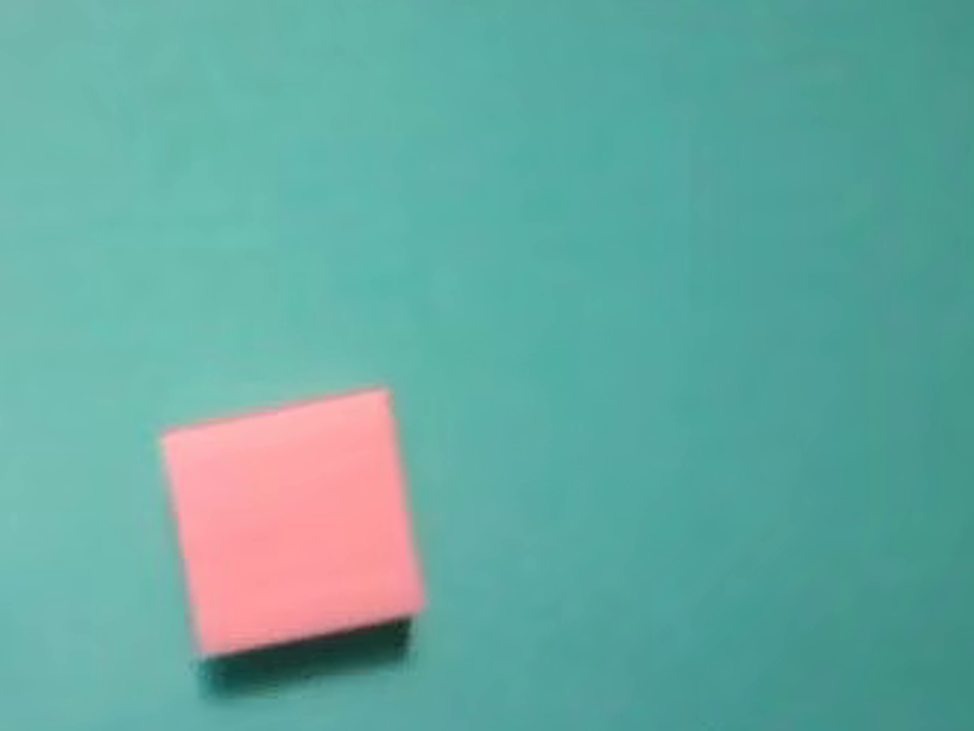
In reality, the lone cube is 0.030 m wide.
